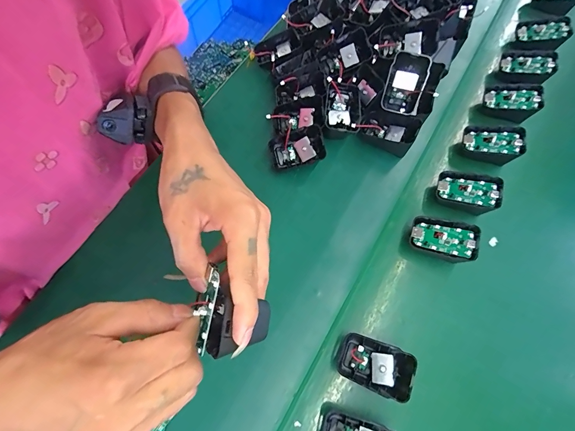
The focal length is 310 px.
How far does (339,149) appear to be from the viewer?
16.24 inches

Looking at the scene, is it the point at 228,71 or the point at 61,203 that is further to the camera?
the point at 228,71

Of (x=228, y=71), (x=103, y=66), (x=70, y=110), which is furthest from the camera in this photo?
(x=228, y=71)

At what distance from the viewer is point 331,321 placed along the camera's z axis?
13.06 inches

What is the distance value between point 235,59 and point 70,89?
79.9 centimetres

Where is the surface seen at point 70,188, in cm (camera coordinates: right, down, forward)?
(-20.3, -2.6, 29.1)

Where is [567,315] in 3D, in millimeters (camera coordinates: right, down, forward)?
(323, 115, 359)

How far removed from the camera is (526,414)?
322mm

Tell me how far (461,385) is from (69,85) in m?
0.466

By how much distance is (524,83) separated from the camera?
0.439 m

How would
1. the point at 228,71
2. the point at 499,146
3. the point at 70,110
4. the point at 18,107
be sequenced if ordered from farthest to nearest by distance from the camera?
1. the point at 228,71
2. the point at 499,146
3. the point at 70,110
4. the point at 18,107

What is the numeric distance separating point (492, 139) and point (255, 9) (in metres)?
0.916

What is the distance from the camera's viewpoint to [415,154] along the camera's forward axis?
1.388ft

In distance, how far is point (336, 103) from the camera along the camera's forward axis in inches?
16.14

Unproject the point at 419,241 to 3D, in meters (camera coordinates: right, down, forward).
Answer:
(0.152, 0.030, 0.360)

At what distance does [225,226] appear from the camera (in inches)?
8.21

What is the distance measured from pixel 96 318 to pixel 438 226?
1.123 feet

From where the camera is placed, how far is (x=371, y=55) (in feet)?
1.326

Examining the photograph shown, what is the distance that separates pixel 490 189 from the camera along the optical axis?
0.371 meters

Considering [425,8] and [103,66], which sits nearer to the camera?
[103,66]

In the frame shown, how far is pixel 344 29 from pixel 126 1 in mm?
298

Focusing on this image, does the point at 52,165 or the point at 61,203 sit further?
the point at 61,203

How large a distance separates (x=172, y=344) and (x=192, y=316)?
33mm
